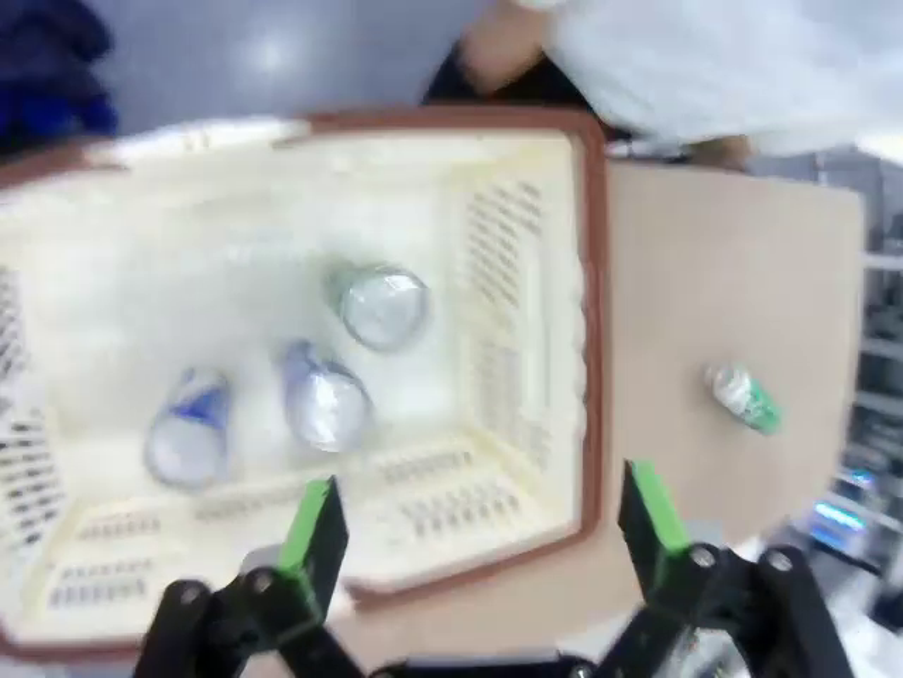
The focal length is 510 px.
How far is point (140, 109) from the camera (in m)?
0.960
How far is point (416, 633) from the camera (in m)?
0.506
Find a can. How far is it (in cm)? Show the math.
Position in the image: (381, 302)
Endpoints: (373, 349), (378, 264)
Span in pixels = √((378 − 373)² + (349 − 264)²) = 85 px
Physical span ≈ 4.9 cm
Distance = focal length × physical span / span in pixels = 510 × 4.9 / 85 = 29.4 cm
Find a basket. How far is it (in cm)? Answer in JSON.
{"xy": [164, 250], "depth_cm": 35.0}
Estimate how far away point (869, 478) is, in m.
1.980
